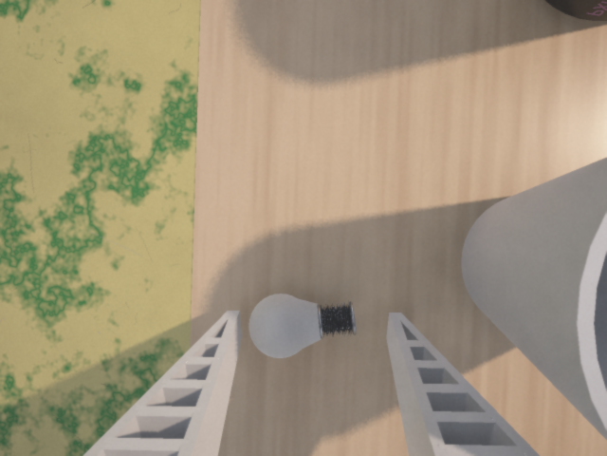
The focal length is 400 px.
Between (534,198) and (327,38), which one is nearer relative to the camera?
(534,198)

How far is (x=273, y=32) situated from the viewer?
0.173 metres

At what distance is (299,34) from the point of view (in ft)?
0.566

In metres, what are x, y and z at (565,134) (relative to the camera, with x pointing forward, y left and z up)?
(0.169, -0.110, 0.039)

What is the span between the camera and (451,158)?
0.561 ft

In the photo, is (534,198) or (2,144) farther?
(2,144)

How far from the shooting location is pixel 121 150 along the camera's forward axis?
17.7 cm

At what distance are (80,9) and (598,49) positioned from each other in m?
0.221

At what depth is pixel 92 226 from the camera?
0.179m

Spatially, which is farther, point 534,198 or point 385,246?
point 385,246

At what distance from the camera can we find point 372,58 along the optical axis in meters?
0.171

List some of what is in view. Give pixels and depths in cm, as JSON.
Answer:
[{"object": "bulb", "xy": [296, 324], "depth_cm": 15.3}]

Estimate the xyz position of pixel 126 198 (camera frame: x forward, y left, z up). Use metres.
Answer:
(0.178, 0.078, 0.013)

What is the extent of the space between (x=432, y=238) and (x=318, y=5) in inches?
4.35

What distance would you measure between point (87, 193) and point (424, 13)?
0.164 metres

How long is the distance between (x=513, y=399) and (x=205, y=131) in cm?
17.5

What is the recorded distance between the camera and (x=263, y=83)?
0.174m

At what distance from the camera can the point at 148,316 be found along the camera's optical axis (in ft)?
0.585
